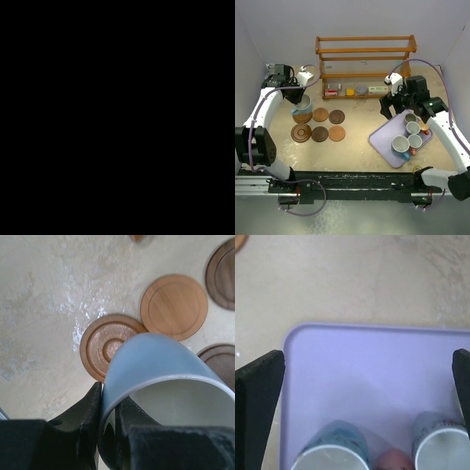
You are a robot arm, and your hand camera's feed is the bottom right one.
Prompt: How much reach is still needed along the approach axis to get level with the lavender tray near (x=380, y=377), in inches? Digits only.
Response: 3.8

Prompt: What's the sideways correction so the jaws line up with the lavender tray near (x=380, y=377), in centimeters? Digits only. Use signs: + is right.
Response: 1.5

